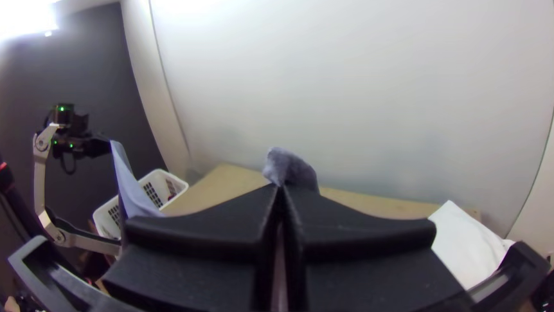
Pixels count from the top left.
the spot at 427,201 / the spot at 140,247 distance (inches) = 34.9
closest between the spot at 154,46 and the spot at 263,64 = spot at 263,64
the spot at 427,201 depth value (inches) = 26.8
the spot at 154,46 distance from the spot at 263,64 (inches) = 34.4
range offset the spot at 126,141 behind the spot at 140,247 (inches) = 57.9
